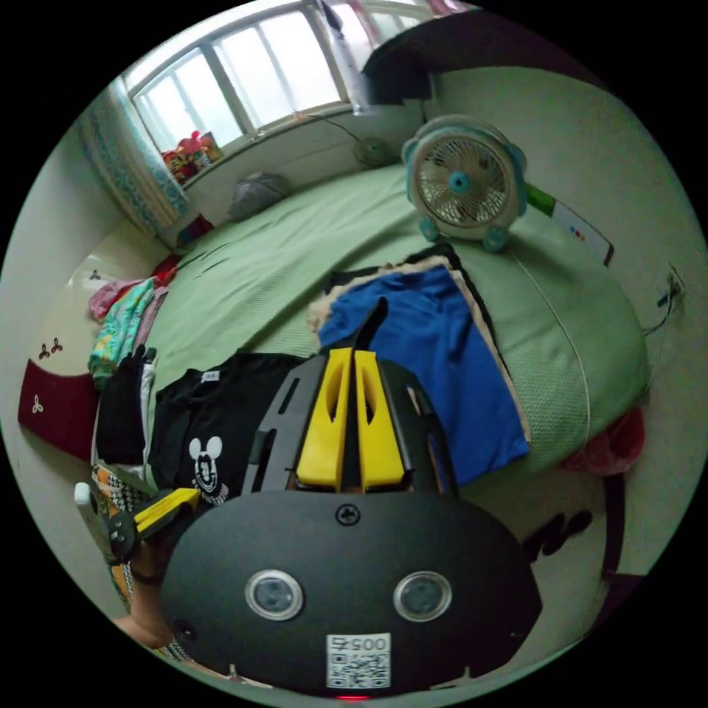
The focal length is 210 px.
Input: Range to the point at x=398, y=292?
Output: 12.9 in.
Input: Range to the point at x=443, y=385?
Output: 10.1 in.
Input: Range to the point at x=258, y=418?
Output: 13.5 in.
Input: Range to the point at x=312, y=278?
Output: 19.0 in.
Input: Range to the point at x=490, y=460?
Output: 8.1 in.
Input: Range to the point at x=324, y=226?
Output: 25.0 in.
